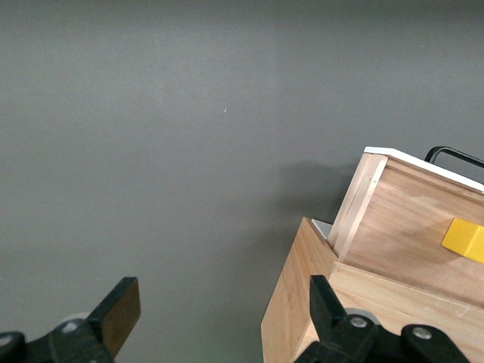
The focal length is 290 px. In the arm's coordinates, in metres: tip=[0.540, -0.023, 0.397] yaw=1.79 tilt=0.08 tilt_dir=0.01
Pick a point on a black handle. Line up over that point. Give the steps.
Black handle: pixel (435, 150)
Where the gripper would land: (242, 182)
Error right in the picture ≈ 0.275 m
Error up in the picture ≈ 0.063 m
Picture right, in the arm's axes = (cos(yaw), sin(yaw)) = (cos(1.79), sin(1.79)) = (-0.217, 0.976)
Picture up, in the arm's axes = (-sin(yaw), cos(yaw)) = (-0.976, -0.217)
Move = error right · picture right + error up · picture up = 0.275 · (-0.217, 0.976) + 0.063 · (-0.976, -0.217) = (-0.121, 0.255) m
New position = tip + move = (0.540, -0.023) + (-0.121, 0.255) = (0.419, 0.232) m
Length of the move = √((-0.121)² + 0.255²) = 0.282 m
Lined up before the move (within 0.02 m)? 0.282 ≥ 0.02, so no
